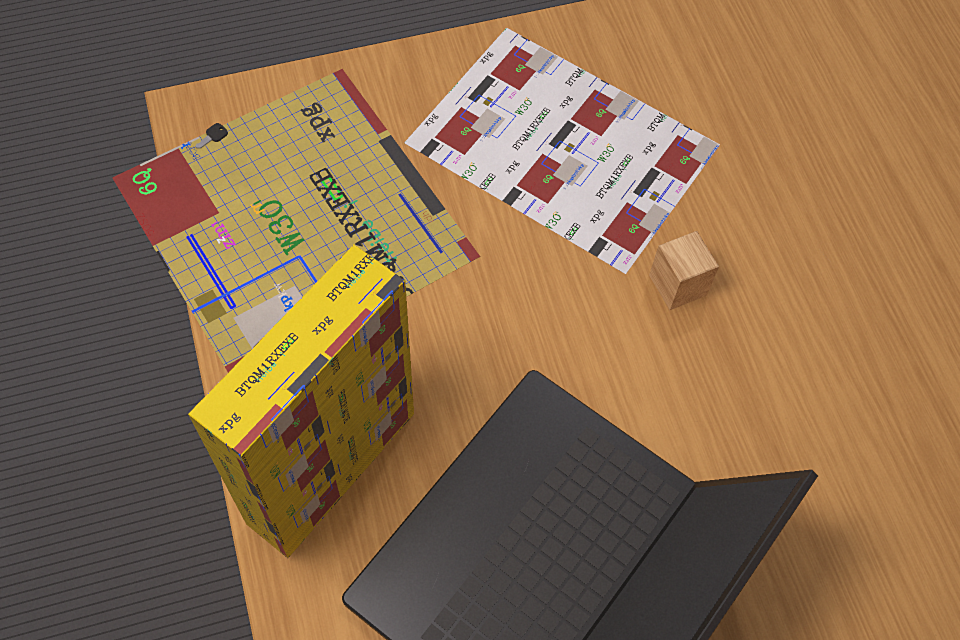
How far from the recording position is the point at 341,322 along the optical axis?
0.891 m

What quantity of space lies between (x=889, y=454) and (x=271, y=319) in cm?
64.8

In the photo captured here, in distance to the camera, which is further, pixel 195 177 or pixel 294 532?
pixel 195 177

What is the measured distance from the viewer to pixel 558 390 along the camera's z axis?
1161mm

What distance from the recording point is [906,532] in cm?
111.5

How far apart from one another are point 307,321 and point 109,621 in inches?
38.80

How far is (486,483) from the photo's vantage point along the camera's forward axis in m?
1.114

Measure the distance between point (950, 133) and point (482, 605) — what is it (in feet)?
2.558

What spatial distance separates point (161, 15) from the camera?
219.4 cm

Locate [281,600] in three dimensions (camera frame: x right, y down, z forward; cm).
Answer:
(-18.6, 26.2, 107.0)

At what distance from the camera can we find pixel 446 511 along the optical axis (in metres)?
1.101

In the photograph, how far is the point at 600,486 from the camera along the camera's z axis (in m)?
1.115

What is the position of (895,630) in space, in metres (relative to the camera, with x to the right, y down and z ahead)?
(0.389, 0.291, 1.072)

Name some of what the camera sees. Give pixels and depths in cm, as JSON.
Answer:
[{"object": "block", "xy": [683, 270], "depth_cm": 116.8}, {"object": "key", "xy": [213, 135], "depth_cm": 130.3}]

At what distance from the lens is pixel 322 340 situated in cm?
88.3

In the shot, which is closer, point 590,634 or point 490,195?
point 590,634

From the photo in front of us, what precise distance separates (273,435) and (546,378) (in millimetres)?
374

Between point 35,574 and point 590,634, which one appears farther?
point 35,574
